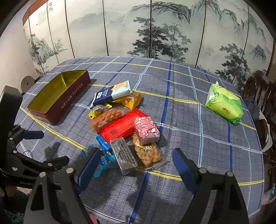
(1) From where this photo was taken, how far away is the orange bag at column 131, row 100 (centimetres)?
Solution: around 26.1 cm
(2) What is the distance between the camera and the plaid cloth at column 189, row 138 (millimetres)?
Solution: around 213 mm
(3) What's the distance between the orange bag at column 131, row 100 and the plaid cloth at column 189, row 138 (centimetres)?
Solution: around 16.6 cm
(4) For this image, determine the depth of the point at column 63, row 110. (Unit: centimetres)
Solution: around 26.2 cm
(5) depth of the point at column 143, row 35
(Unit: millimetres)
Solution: around 755 mm
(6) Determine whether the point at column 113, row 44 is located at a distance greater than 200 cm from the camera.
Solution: no
